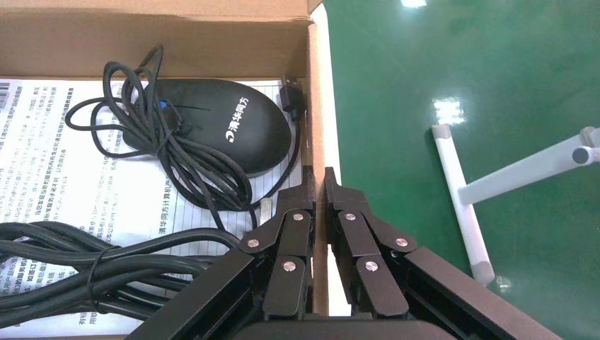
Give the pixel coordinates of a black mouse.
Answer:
[212,127]

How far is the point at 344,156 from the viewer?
0.49 m

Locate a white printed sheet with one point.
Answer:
(56, 156)
